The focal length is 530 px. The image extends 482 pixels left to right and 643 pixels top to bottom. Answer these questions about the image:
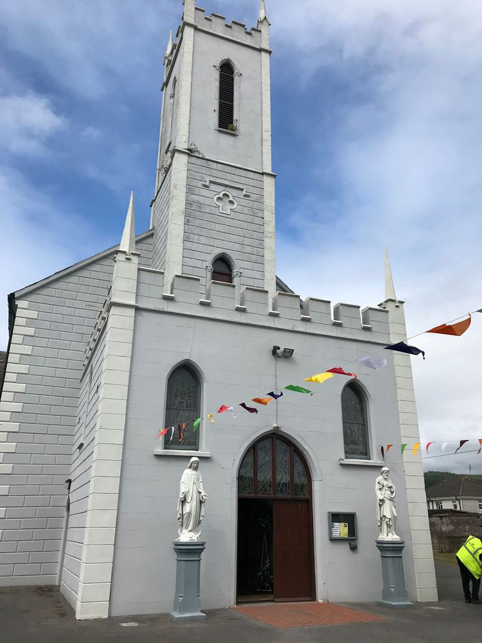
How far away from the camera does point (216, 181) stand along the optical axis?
17.1 meters

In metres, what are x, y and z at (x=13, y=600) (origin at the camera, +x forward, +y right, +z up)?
(12.22, -5.23, -6.41)

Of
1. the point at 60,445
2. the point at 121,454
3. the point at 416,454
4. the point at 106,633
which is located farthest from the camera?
the point at 60,445

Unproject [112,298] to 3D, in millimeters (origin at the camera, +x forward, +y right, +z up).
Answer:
(11820, -2849, 521)

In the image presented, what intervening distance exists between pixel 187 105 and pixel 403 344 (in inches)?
453

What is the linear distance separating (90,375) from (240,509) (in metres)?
6.25

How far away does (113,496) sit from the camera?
10.5m

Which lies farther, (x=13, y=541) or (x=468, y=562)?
(x=13, y=541)

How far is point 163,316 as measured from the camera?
482 inches

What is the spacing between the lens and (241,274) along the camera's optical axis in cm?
1634

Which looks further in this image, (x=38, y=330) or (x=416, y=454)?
(x=38, y=330)

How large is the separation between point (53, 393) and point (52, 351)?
134 centimetres

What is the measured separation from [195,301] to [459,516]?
23.2m

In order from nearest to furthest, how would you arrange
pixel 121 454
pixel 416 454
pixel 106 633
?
pixel 106 633, pixel 121 454, pixel 416 454

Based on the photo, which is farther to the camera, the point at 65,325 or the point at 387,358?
the point at 65,325

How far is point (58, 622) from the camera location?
9.52m

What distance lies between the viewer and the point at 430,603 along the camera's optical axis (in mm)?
11891

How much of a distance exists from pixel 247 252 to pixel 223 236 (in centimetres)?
93

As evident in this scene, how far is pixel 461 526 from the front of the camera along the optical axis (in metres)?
28.1

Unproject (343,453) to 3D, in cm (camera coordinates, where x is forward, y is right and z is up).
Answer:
(1271, 245, -316)

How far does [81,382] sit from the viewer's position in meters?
16.7

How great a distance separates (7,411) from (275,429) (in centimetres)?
849

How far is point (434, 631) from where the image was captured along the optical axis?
9.02 m
